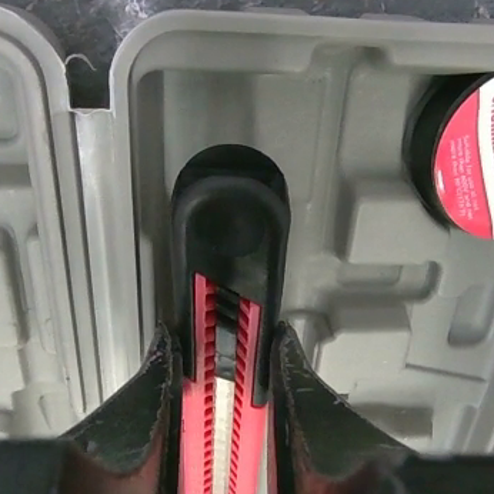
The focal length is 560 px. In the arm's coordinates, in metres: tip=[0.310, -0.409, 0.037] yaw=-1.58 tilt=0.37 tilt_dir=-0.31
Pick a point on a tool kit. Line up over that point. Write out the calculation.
Tool kit: at (391, 184)
Going straight down, the gripper lands at: (232, 345)
Error right in the picture ≈ 0.045 m
Error up in the picture ≈ 0.038 m
Picture right, in the arm's axes = (cos(yaw), sin(yaw)) = (cos(-1.58), sin(-1.58)) = (-0.009, -1.000)
Picture up, in the arm's axes = (-sin(yaw), cos(yaw)) = (1.000, -0.009)
Move = error right × picture right + error up × picture up = 0.045 × (-0.009, -1.000) + 0.038 × (1.000, -0.009) = (0.038, -0.045) m
Target = tip + move = (0.310, -0.409) + (0.038, -0.045) = (0.348, -0.454) m
Distance to move = √(0.038² + (-0.045)²) = 0.059 m
Lined up to begin with (within 0.02 m)? 0.059 ≥ 0.02, so no
